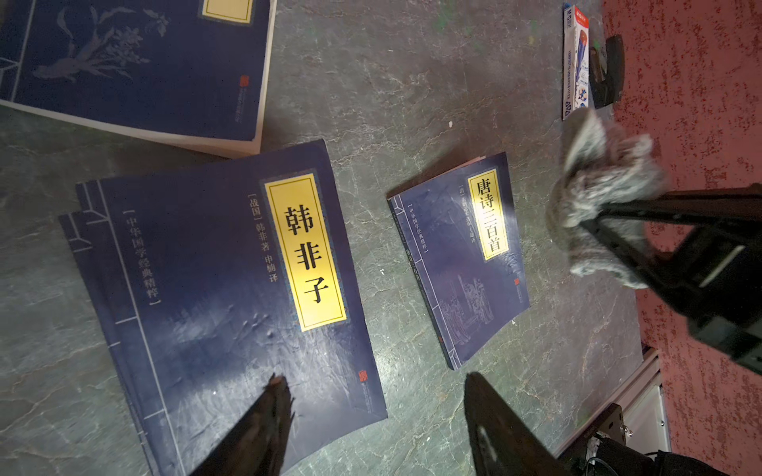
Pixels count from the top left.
Question: Where should a robot be, left or right of the cover @ (152, 65), to pull it away from the side edge of the picture it's nearest?
Answer: Right

Question: Would the fuzzy grey-brown cloth @ (609, 169) be cut away before the middle if you cropped the photo bit by bit from its right side?
Answer: Yes

